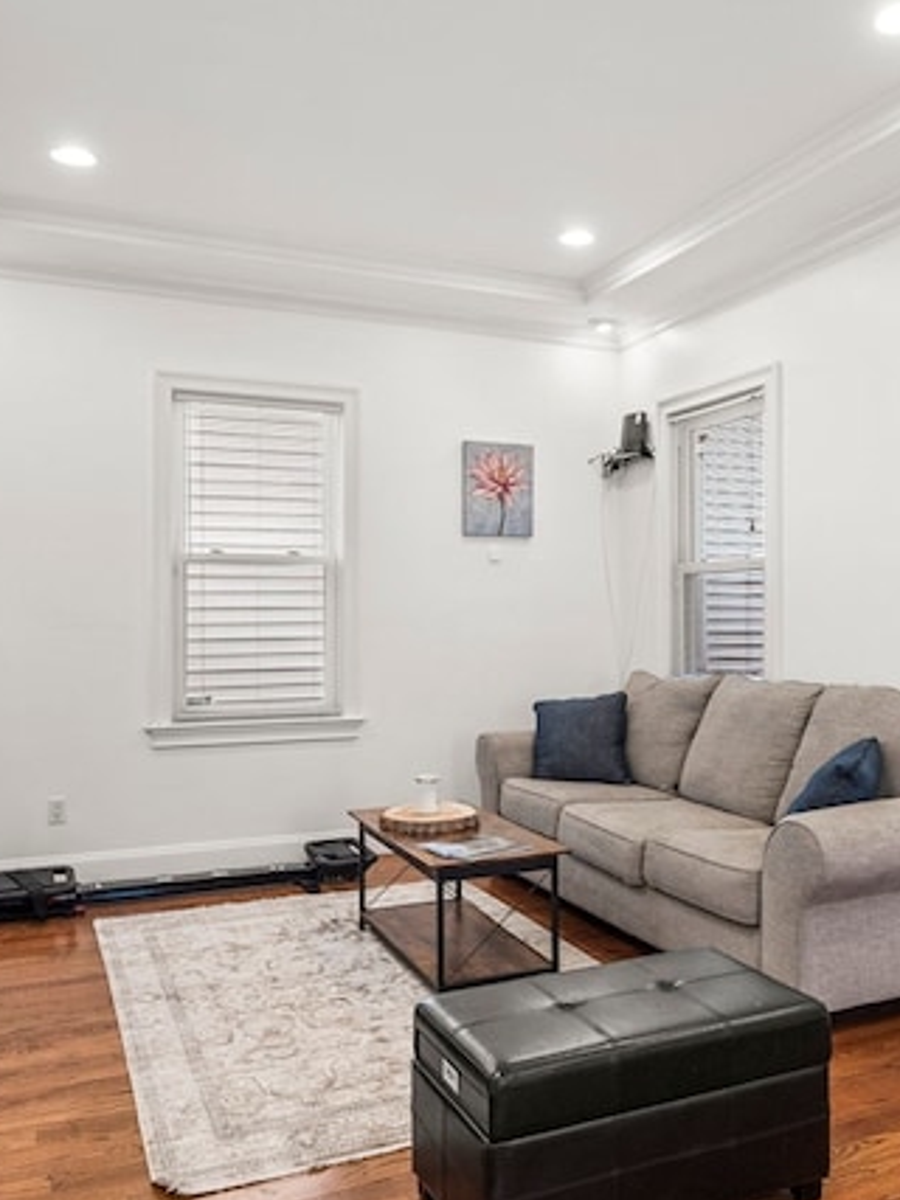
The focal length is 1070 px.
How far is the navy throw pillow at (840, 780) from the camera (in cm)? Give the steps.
Edge pixels: (786, 808), (882, 790)
Physical span ≈ 30.5 cm
Span in the image = √((882 − 786)² + (808 − 790)²) = 98 px
Distance = focal length × physical span / span in the image = 1070 × 30.5 / 98 = 333.0 cm
